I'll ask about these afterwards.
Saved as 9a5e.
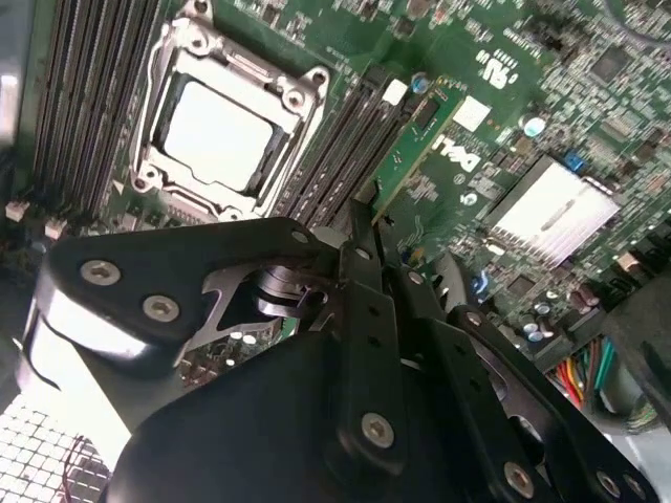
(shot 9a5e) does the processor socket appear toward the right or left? left
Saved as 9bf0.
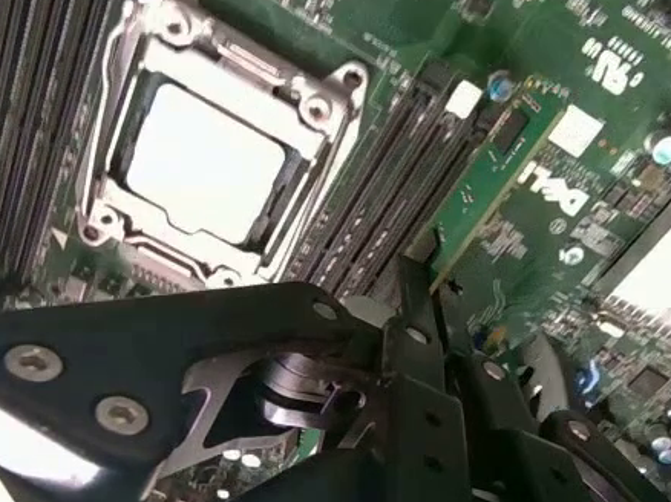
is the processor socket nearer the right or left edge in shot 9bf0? left
